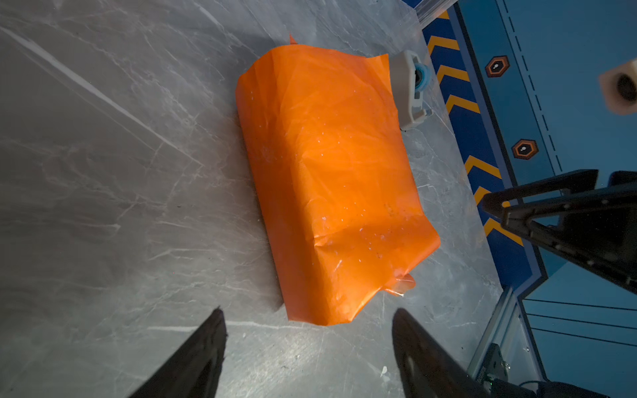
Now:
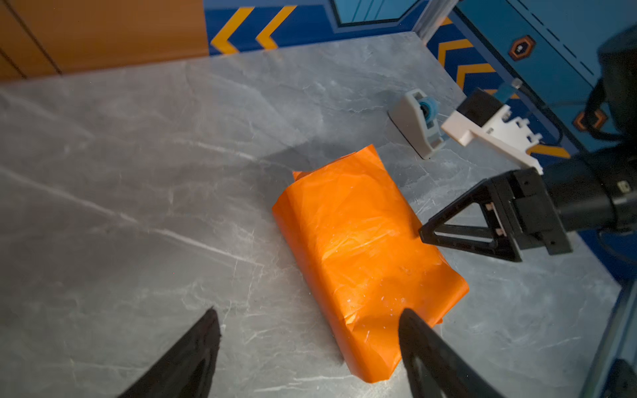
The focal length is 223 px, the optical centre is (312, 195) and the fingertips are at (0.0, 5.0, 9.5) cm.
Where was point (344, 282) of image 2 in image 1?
[323, 194]
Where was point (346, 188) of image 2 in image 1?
[348, 88]
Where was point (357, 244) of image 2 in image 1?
[346, 158]
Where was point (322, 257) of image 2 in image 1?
[303, 153]
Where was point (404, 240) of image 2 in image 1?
[394, 177]
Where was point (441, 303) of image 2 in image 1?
[416, 251]
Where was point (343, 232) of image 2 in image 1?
[334, 135]
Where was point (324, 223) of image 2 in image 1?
[315, 114]
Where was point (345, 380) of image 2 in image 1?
[279, 331]
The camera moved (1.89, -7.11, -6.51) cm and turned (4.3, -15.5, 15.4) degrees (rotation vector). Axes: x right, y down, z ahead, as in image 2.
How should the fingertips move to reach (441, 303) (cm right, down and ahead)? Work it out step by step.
In image 1: (416, 251)
Lens distortion: small
Corrected for the turn = (416, 251) rotated by (-4.3, 15.5, -15.4) degrees = (523, 237)
Parallax in x = 523 − 441 = 82 px
Pixels from centre = 523 − 312 = 211 px
Depth = (focal length × move right − pixels from centre × move ahead) / parallax = (223 × 1.89 − 211 × (-6.51)) / 82 = (421.47 − (-1373.61)) / 82 = 1795.08 / 82 = 21.9 cm
Right of the camera ≈ 12.8 cm
Down from the camera ≈ 9.9 cm
From the fingertips = (right, down, depth) − fingertips = (12.8, 9.9, 21.9) − (0.0, 5.0, 9.5) = (12.8, 4.9, 12.4) cm
Between the fingers? no
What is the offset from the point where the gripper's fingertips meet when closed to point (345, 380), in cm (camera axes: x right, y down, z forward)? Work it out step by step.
In image 1: (279, 331)
Lens distortion: small
Corrected for the turn = (279, 331) rotated by (-4.3, 15.5, -15.4) degrees = (381, 354)
Parallax in x = 381 − 345 = 36 px
Pixels from centre = 381 − 312 = 69 px
Depth = (focal length × move right − pixels from centre × move ahead) / parallax = (223 × 1.89 − 69 × (-6.51)) / 36 = (421.47 − (-449.19)) / 36 = 870.66 / 36 = 24.2 cm
Right of the camera ≈ 3.7 cm
Down from the camera ≈ 18.9 cm
From the fingertips = (right, down, depth) − fingertips = (3.7, 18.9, 24.2) − (0.0, 5.0, 9.5) = (3.7, 13.9, 14.7) cm
Between the fingers? no
